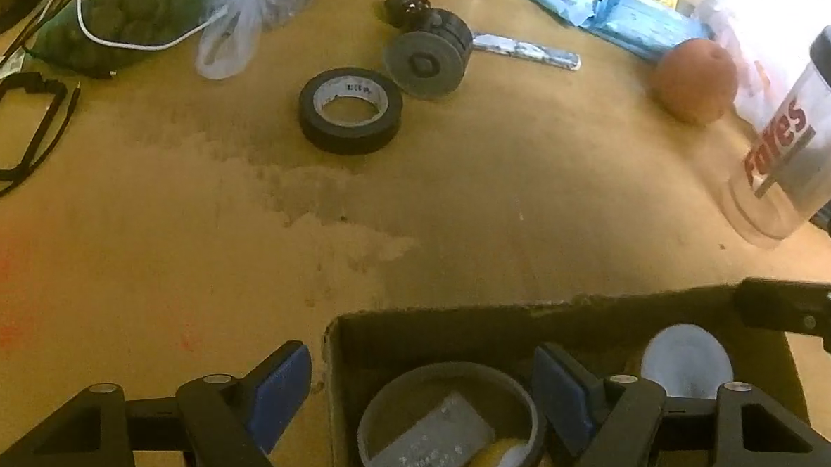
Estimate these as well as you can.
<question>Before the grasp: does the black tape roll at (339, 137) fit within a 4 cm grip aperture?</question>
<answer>nope</answer>
